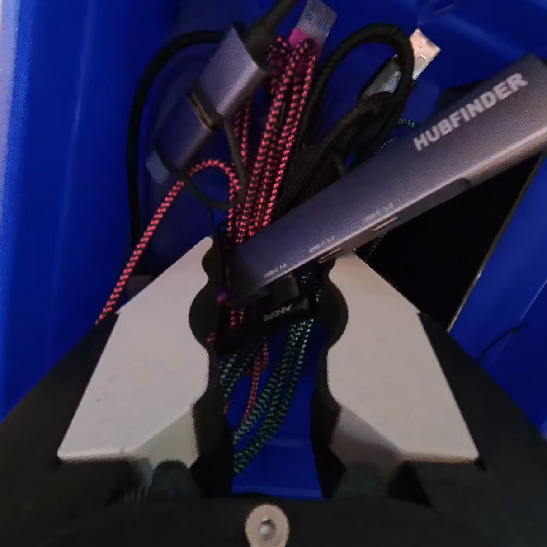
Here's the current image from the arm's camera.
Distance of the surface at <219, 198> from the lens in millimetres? 176 mm
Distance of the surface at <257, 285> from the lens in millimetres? 119 mm
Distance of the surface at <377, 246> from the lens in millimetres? 187 mm
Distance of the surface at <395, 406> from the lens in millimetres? 70 mm
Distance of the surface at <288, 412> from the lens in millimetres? 223 mm
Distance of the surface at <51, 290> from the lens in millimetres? 106 mm
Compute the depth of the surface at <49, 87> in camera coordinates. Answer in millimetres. 80 mm
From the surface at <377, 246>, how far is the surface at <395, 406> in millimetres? 127 mm
